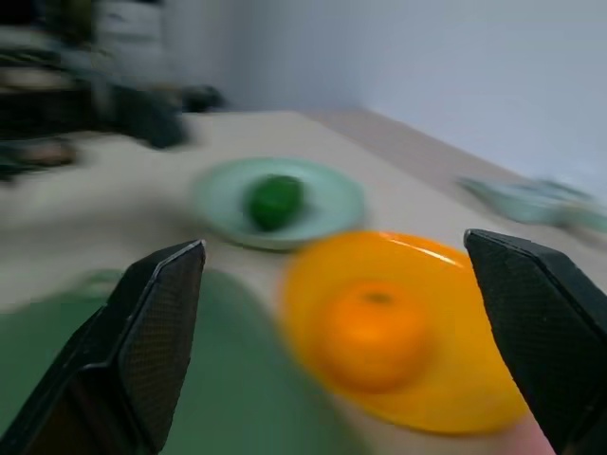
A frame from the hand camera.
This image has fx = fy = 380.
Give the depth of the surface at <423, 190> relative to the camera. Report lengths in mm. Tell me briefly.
The depth is 493 mm.
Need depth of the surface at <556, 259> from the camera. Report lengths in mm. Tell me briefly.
Roughly 73 mm.
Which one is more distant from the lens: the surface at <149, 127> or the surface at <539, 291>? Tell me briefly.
The farther one is the surface at <149, 127>.
